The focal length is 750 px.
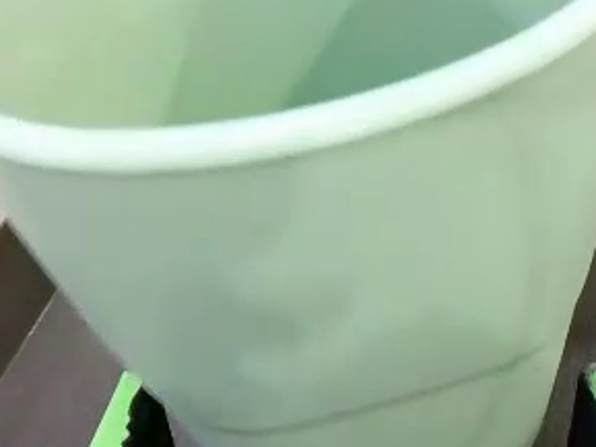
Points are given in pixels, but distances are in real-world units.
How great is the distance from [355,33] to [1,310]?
0.616ft

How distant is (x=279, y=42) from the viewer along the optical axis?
0.120 m

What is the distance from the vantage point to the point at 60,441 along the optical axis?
225mm

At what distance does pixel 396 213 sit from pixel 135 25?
6.6 cm

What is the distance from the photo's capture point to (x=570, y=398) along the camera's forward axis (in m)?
0.200

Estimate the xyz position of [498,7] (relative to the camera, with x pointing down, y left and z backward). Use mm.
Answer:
(-32, -29, -103)

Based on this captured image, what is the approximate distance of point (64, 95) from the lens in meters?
0.098

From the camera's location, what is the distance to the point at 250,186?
0.052 metres

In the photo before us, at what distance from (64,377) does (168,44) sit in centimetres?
16.4

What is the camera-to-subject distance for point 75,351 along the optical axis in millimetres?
249

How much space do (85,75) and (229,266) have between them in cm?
5.4

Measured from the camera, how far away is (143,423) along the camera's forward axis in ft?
0.408

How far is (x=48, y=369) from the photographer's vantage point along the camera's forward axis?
9.66 inches

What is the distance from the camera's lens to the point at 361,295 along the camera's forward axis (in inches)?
2.50

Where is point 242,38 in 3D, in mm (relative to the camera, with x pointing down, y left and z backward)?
(-30, 9, -118)

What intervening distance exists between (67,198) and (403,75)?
77 mm

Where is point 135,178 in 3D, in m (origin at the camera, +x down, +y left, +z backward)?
(-0.003, 0.012, -0.052)
